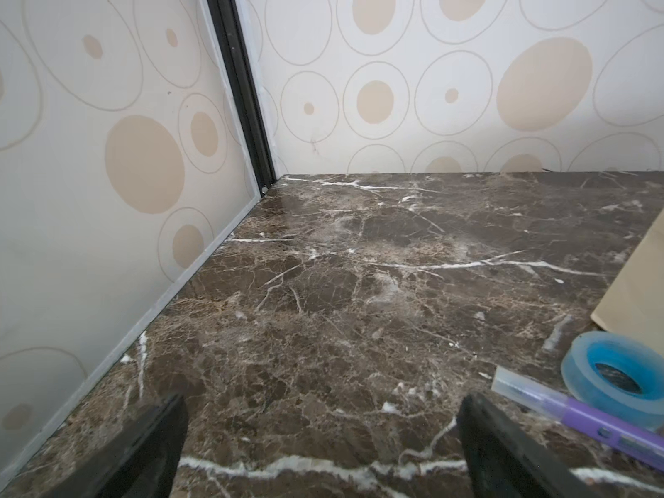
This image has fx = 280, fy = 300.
Relative to the jaws, the side-to-side position of the purple pen at pixel (x=618, y=431) is 15.6 cm right.
The along-axis distance from the fingertips to the blue tape roll at pixel (x=626, y=379) works out to 5.8 cm.
The axial distance from the jaws to the purple pen at pixel (x=618, y=431) is 2.8 cm.
For the fingers to point right at the purple pen at pixel (x=618, y=431), the wrist-cam view says move down.
Lining my fingers up with the blue tape roll at pixel (x=626, y=379) takes a sideways move of 18.9 cm right.
